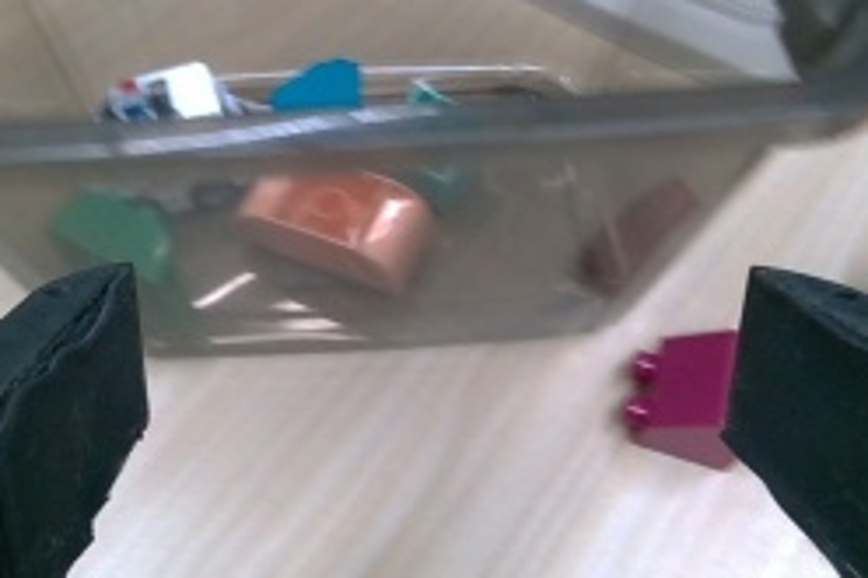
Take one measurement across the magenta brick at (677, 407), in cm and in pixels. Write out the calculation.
True size ≈ 3.8 cm
Opposite edges: (676, 456), (680, 333)
Size in pixels = √((680 - 676)² + (456 - 333)²) = 123 px
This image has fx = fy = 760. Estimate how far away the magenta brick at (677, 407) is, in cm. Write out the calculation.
Depth = focal length × true size / size in pixels = 760 × 3.8 / 123 = 23.5 cm
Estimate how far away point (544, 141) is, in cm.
13.9
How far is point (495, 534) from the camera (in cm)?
22.6
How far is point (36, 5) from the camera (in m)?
0.263
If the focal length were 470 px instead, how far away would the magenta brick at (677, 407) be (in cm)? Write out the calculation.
Depth = focal length × true size / size in pixels = 470 × 3.8 / 123 = 14.5 cm
